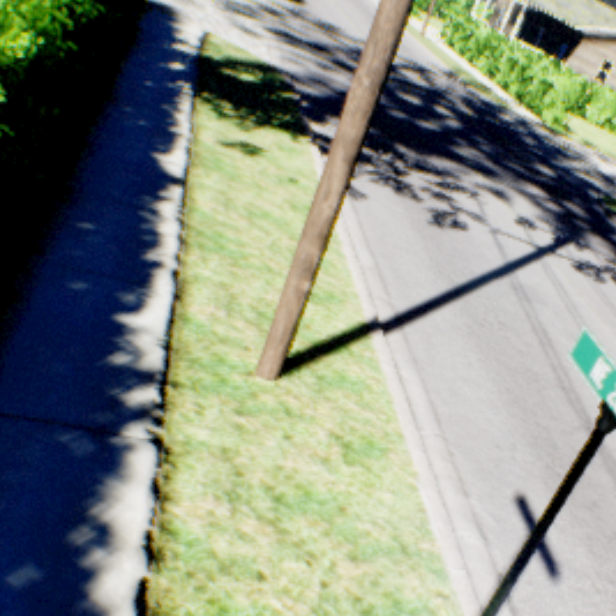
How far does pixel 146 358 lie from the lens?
6.22m

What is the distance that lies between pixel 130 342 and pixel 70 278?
100 cm

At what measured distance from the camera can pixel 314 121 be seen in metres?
16.2

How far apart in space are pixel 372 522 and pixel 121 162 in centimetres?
621

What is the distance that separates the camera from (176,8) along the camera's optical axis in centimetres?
2126

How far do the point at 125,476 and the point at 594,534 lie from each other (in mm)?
3859

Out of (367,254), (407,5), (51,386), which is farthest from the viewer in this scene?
(367,254)

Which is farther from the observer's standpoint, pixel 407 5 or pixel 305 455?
pixel 305 455

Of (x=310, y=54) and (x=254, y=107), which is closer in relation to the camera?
(x=254, y=107)

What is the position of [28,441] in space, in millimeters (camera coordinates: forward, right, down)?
(5009, -1658, 858)

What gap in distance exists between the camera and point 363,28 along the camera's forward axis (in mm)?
36838

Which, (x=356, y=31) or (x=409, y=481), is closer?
(x=409, y=481)

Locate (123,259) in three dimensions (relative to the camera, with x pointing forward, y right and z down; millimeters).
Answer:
(7606, -1633, -405)

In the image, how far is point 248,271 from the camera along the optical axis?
326 inches

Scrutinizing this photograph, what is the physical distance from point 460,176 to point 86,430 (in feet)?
42.8

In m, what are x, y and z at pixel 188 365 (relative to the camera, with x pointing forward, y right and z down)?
(6.29, -0.91, 0.49)

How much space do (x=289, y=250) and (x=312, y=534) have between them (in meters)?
4.79

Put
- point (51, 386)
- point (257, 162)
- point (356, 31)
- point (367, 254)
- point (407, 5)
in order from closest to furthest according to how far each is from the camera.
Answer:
point (407, 5)
point (51, 386)
point (367, 254)
point (257, 162)
point (356, 31)

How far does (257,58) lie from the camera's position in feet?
62.7

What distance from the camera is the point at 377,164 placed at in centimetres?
1488

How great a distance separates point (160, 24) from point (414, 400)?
44.9 ft

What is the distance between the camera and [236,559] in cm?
453

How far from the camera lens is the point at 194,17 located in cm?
2097
